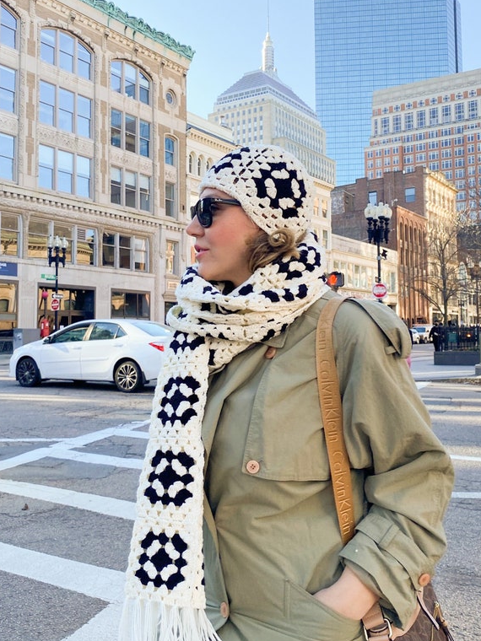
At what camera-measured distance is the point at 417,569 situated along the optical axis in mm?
1446

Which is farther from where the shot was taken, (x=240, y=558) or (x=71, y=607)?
(x=71, y=607)

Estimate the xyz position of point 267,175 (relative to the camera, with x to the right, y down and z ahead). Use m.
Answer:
(0.08, -0.40, 1.70)

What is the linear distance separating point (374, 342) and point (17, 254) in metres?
34.9

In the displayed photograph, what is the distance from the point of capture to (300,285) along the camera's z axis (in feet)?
5.38

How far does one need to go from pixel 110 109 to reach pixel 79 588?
3980 cm

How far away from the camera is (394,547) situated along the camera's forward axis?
1.43 metres

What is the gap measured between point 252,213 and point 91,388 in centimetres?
1316

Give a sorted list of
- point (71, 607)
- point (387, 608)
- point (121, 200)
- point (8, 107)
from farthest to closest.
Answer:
point (121, 200), point (8, 107), point (71, 607), point (387, 608)

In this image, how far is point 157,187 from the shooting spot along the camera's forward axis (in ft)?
142

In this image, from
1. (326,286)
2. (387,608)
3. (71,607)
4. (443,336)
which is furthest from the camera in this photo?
(443,336)

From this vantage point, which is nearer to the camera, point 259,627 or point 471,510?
point 259,627

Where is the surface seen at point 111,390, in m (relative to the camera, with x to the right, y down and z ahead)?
(-2.81, 1.53, 13.66)

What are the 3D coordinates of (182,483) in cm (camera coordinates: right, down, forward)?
(-15, 41, 161)

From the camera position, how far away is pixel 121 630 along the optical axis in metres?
1.66

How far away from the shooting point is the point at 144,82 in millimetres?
42933

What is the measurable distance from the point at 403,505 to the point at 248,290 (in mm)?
639

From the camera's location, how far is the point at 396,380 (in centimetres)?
150

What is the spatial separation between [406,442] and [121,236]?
40449 mm

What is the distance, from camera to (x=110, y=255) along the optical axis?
3978 cm

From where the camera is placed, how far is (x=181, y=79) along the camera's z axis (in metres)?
45.9

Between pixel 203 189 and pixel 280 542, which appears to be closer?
pixel 280 542

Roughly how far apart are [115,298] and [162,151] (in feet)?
37.6
